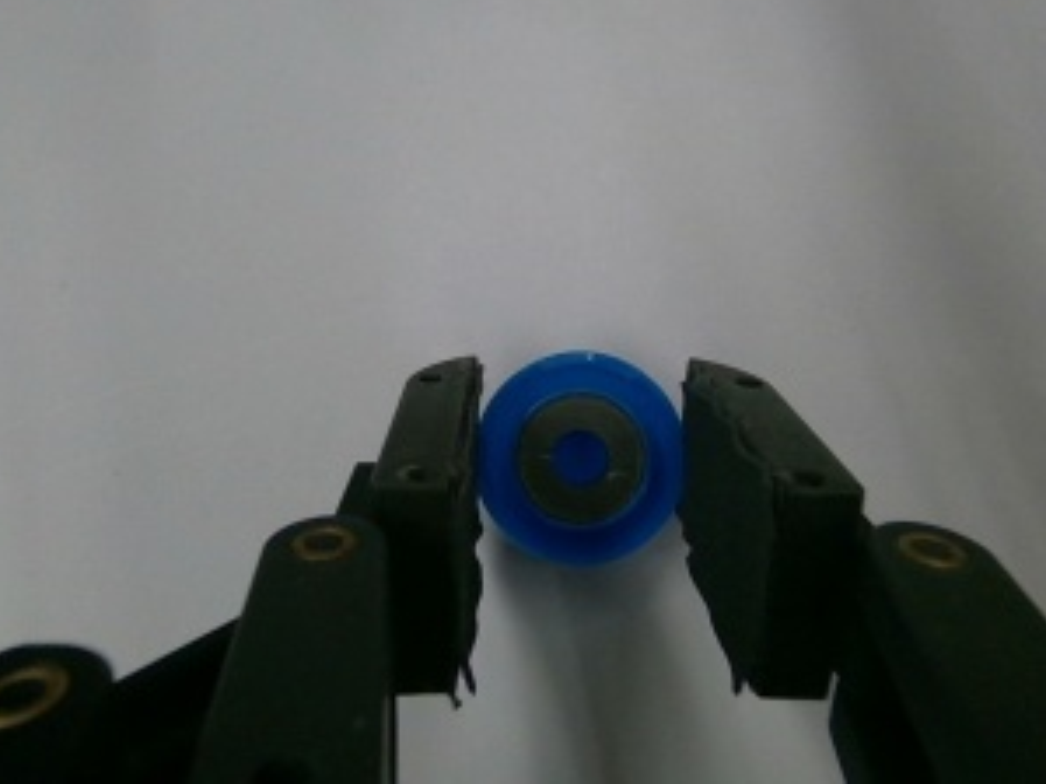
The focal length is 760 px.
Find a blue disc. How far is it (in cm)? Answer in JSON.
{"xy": [582, 428], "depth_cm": 8.9}
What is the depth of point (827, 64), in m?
0.140
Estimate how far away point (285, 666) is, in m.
0.053
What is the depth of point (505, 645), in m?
0.115
